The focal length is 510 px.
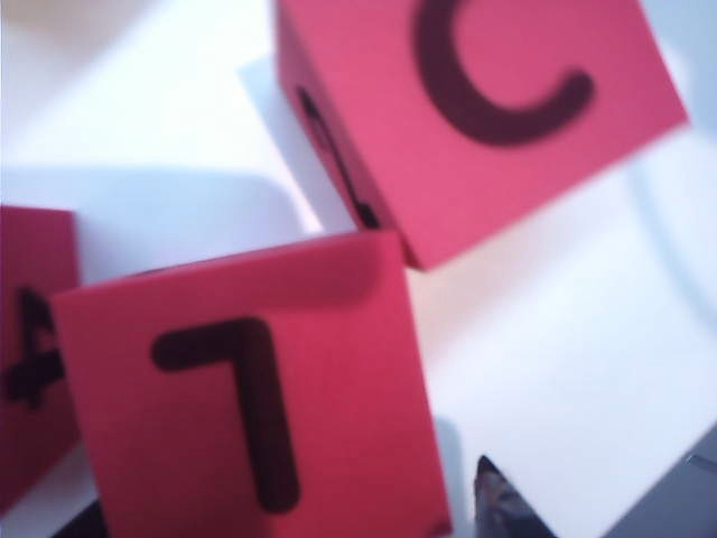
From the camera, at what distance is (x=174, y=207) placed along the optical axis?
120 millimetres

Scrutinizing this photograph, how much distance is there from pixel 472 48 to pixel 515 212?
1.01 inches

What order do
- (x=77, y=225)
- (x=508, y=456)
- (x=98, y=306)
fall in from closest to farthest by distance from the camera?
(x=98, y=306) → (x=77, y=225) → (x=508, y=456)

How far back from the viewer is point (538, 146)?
0.261 ft

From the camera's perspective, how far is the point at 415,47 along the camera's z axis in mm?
76

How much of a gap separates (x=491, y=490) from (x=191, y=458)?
50 millimetres

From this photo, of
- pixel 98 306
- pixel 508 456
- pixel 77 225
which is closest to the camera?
pixel 98 306

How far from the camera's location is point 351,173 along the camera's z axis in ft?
0.300

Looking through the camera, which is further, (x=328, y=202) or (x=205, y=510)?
(x=328, y=202)

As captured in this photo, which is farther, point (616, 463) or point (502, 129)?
point (616, 463)

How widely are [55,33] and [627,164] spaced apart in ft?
0.468

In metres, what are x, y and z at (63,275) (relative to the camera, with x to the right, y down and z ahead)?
(-0.064, 0.001, 0.108)

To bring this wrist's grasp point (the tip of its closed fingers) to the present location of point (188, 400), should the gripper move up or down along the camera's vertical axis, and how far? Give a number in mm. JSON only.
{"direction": "up", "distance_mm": 19}

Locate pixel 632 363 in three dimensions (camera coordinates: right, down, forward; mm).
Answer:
(73, 26, 141)

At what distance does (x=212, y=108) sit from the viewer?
0.392 ft

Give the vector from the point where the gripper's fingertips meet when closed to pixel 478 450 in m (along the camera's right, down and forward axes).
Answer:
(0.039, 0.010, 0.041)

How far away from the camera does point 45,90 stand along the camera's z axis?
0.114 m

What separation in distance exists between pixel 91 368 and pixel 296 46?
0.184 feet

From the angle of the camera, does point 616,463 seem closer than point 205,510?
No

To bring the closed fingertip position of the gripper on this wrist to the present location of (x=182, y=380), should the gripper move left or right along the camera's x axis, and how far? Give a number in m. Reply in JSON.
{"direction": "left", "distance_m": 0.018}

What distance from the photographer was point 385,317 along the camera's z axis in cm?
8.1

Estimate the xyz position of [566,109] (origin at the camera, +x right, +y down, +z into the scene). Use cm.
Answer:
(3.1, -2.5, 8.0)

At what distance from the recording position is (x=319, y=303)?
0.079 meters

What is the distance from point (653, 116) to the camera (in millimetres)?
82

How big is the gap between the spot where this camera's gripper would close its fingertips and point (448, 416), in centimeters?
5.0

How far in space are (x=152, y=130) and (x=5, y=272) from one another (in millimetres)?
48

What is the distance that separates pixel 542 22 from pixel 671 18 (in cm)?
8.2
